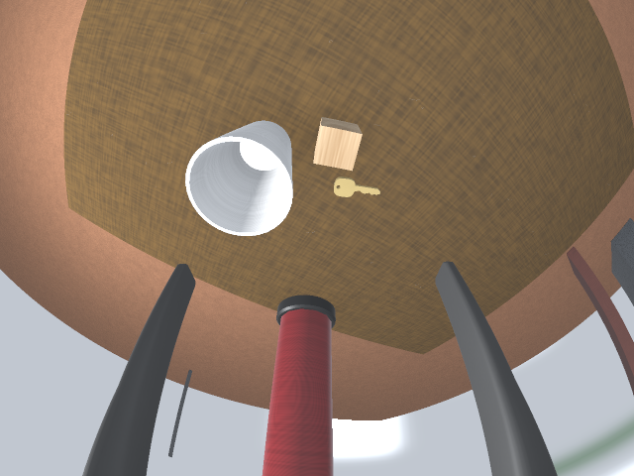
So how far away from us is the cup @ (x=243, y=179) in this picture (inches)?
8.1 in

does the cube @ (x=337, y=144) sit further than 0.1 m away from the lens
Yep

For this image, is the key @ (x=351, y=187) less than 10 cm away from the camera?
Nope

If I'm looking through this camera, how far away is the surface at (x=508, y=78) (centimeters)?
15.1 cm

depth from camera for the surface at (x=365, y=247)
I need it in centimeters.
28.8 cm

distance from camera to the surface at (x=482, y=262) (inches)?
11.8 in

